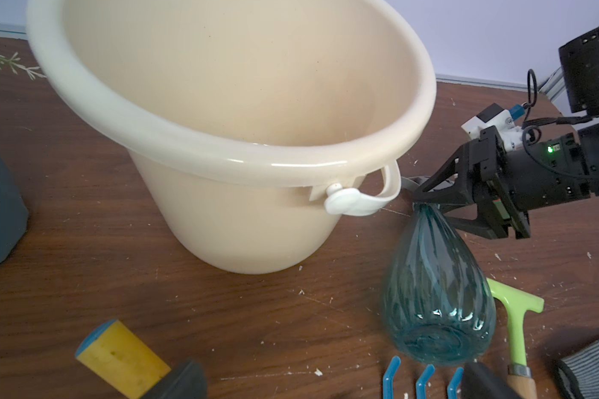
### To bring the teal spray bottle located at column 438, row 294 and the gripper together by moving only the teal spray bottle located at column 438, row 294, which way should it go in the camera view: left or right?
left

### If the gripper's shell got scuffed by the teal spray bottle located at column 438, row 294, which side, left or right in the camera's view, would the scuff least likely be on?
left

